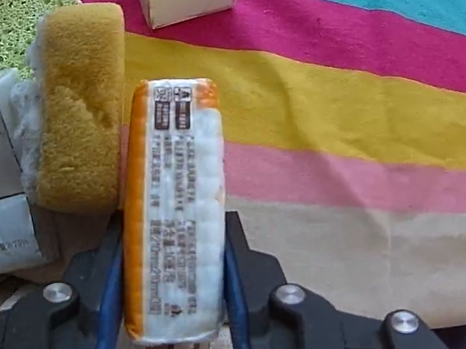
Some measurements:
Turning the image 90 degrees counterclockwise, in which half would the yellow sponge land, bottom or top?
A) bottom
B) top
-> A) bottom
After a quarter turn clockwise of the image, which of the orange-and-white wrapped sponge packet at x=177, y=194 or the yellow sponge lies closer to the left edge?
A) the orange-and-white wrapped sponge packet
B) the yellow sponge
-> A) the orange-and-white wrapped sponge packet
Exchanging the yellow sponge with the orange-and-white wrapped sponge packet at x=177, y=194, does the yellow sponge travel toward the image's right or left side?
A) right
B) left
-> A) right
Trimming the picture strip by strip from its top, does the orange-and-white wrapped sponge packet at x=177, y=194 survive longer than the yellow sponge?
A) no
B) yes
-> B) yes
